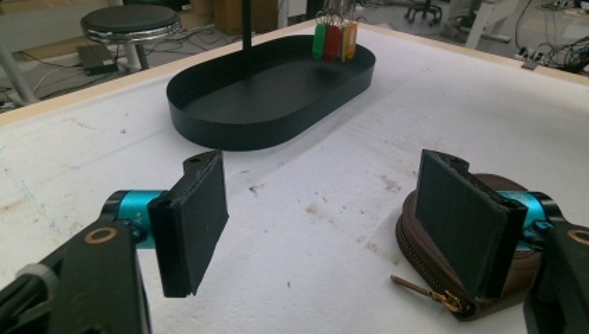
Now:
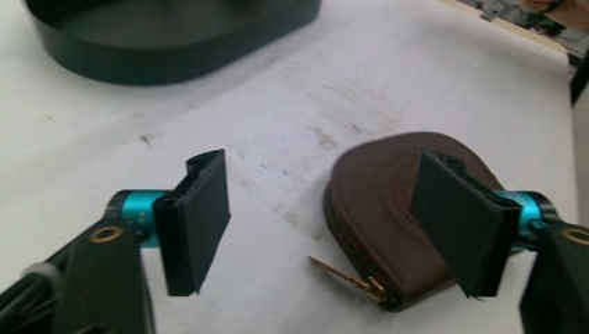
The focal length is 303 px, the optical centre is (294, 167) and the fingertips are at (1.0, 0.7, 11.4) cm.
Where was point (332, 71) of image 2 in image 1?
[389, 129]
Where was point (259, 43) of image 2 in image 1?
[326, 111]
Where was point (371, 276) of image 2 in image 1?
[446, 289]
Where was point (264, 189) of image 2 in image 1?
[347, 225]
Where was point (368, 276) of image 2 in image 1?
[444, 289]
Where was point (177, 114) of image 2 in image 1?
[271, 170]
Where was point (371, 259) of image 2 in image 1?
[445, 275]
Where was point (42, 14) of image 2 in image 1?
[175, 101]
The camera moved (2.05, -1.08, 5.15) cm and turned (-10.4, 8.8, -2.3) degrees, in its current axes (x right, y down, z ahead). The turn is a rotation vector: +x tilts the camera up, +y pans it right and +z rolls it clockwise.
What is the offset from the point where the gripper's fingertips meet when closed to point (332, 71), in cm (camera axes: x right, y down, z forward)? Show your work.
In image 1: (389, 129)
Lens distortion: small
Without the rotation = (389, 129) rotated by (10.4, -8.8, 2.3) degrees = (345, 77)
Parallax in x = 345 - 332 = 13 px
Pixels from centre = 345 - 294 = 51 px
Depth = (focal length × move right - pixels from centre × move ahead) / parallax = (303 × 2.05 - 51 × 5.15) / 13 = (621.15 - 262.65) / 13 = 358.5 / 13 = 27.6 cm
Right of the camera = (x - centre x) × depth / focal length = (332 - 294) × 27.6 / 303 = 3.5 cm
Down from the camera = (y - centre y) × depth / focal length = (71 - 167) × 27.6 / 303 = -8.7 cm
Offset = (right, down, depth) - fingertips = (3.5, -8.7, 27.6) - (1.0, 0.7, 11.4) = (2.5, -9.4, 16.2) cm
Would closing now pinch that exact spot? no
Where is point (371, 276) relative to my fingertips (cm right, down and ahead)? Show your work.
In image 1: (446, 289)
Lens distortion: small
Without the rotation = (446, 289) rotated by (10.4, -8.8, 2.3) degrees = (382, 228)
Parallax in y = 228 - 276 = -48 px
Pixels from centre = 228 - 167 = 61 px
Depth = (focal length × move down - pixels from centre × move ahead) / parallax = (303 × (-1.08) - 61 × 5.15) / (-48) = (-327.24 - 314.15) / (-48) = -641.39 / (-48) = 13.4 cm
Right of the camera = (x - centre x) × depth / focal length = (371 - 294) × 13.4 / 303 = 3.4 cm
Down from the camera = (y - centre y) × depth / focal length = (276 - 167) × 13.4 / 303 = 4.8 cm
Offset = (right, down, depth) - fingertips = (3.4, 4.8, 13.4) - (1.0, 0.7, 11.4) = (2.4, 4.1, 2.0) cm
Would closing now pinch that exact spot? no
